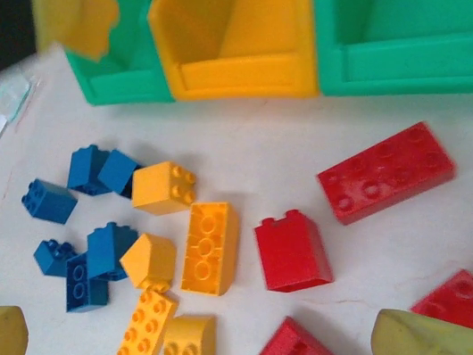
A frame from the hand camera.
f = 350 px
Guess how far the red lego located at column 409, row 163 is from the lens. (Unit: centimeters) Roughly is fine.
19 centimeters.
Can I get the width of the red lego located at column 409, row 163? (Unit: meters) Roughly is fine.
Just about 0.03 meters.
